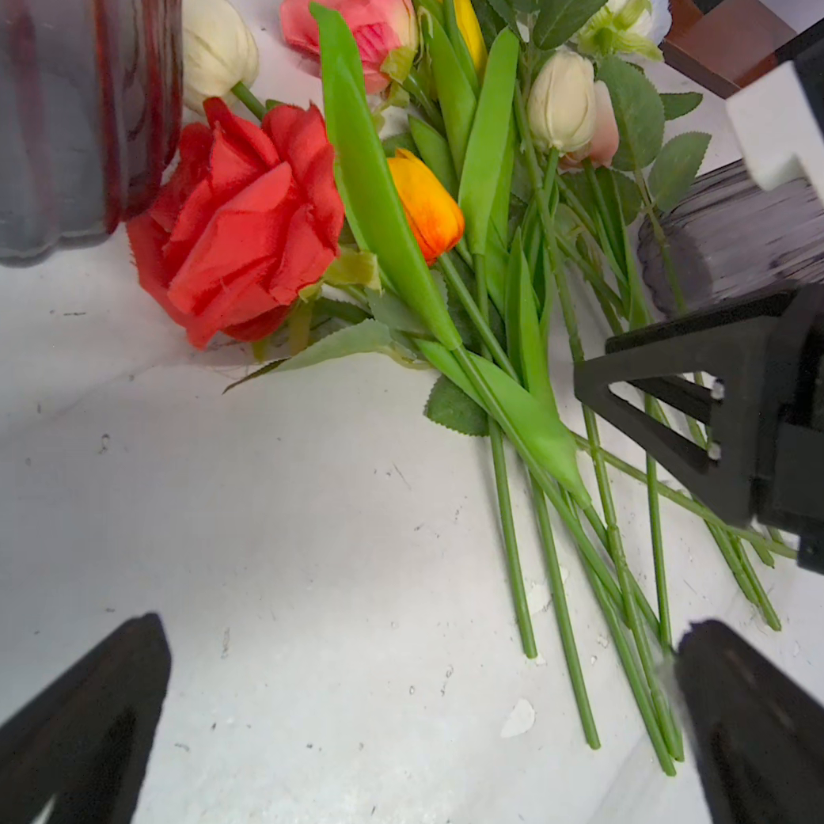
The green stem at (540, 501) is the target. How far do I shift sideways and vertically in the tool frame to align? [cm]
Right 5.1 centimeters, down 8.2 centimeters
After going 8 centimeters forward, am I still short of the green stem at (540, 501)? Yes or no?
Yes
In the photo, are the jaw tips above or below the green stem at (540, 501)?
Below
